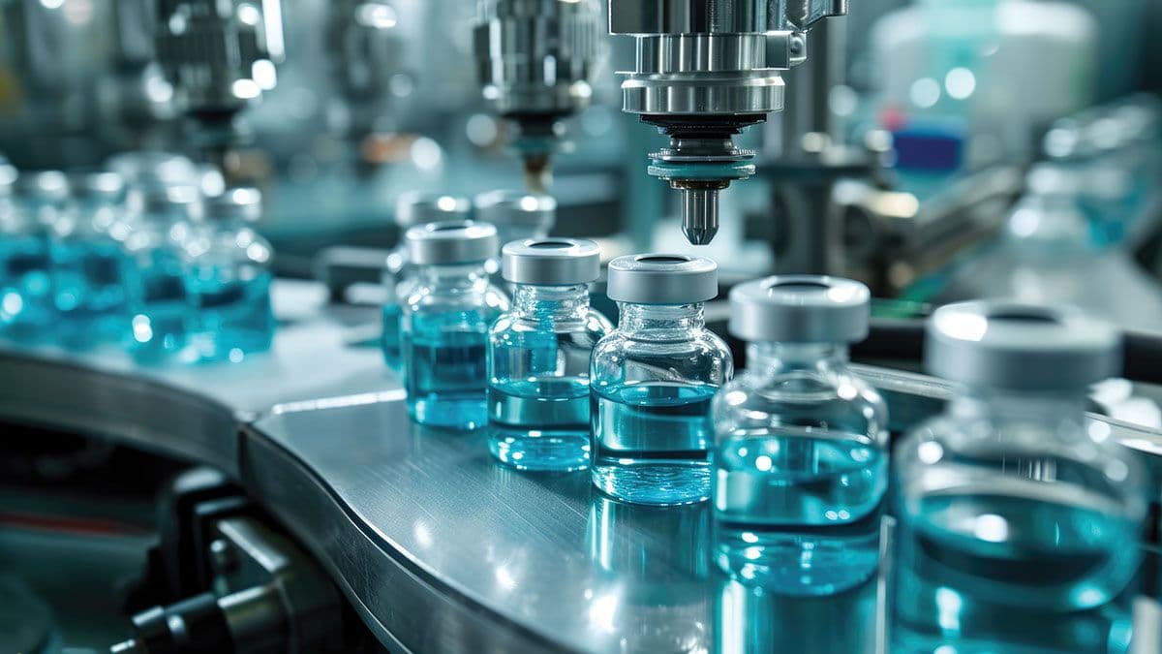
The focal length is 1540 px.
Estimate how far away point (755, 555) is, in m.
0.202
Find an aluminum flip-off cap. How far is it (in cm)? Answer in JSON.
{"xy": [1022, 346], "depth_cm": 16.9}
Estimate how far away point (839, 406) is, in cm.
19.9
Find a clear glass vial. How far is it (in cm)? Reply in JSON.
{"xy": [800, 441], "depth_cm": 20.0}
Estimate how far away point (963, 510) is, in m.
0.187
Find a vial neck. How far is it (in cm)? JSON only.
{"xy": [1023, 407], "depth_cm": 17.8}
